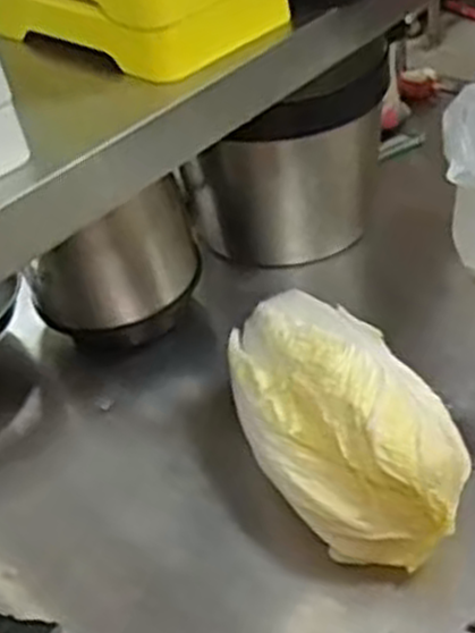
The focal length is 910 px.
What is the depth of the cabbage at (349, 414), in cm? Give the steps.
Edges: (251, 312), (439, 545)
Physical size ~ 20.8 cm
Size in the image = sqrt((439 - 251)**2 + (545 - 312)**2) = 299 px
Distance = focal length * physical size / size in the image = 910 * 20.8 / 299 = 63.3 cm
